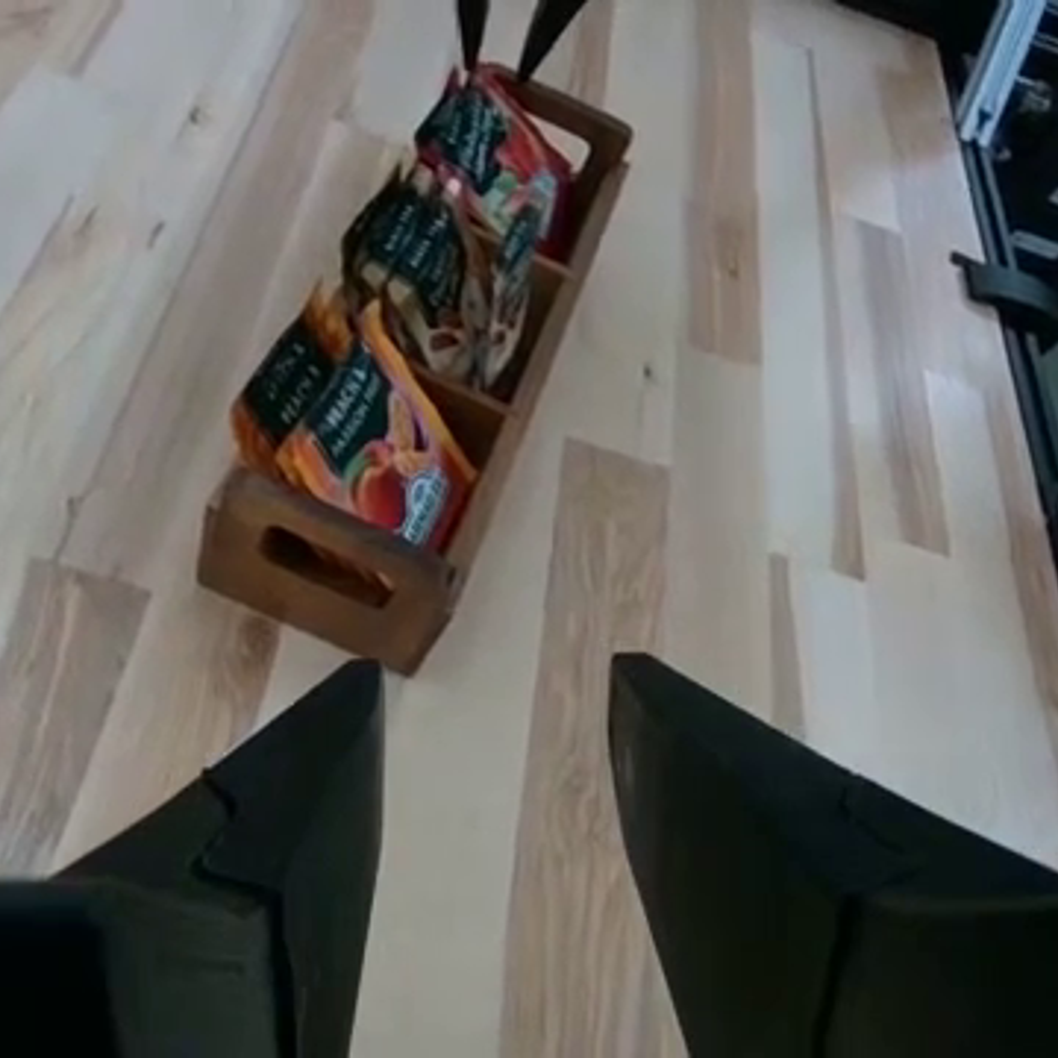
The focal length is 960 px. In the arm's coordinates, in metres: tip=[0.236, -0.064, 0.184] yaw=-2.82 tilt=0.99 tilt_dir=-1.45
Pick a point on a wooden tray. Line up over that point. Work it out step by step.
Wooden tray: pixel (271, 524)
Spot straight below the gripper: (253, 992)
Gap right in the picture ~ -0.015 m
Gap up in the picture ~ 0.116 m
Picture right, in the arm's axes = (cos(yaw), sin(yaw)) = (cos(-2.82), sin(-2.82)) = (-0.949, -0.316)
Picture up, in the arm's axes = (-sin(yaw), cos(yaw)) = (0.316, -0.949)
Move = gap right * picture right + gap up * picture up = -0.015 * (-0.949, -0.316) + 0.116 * (0.316, -0.949) = (0.051, -0.105) m
Goal = tip + move = (0.236, -0.064) + (0.051, -0.105) = (0.287, -0.169) m
Distance to move = sqrt(0.051**2 + (-0.105)**2) = 0.117 m
Lined up to begin with (within 0.02 m)? 0.117 >= 0.02, so no
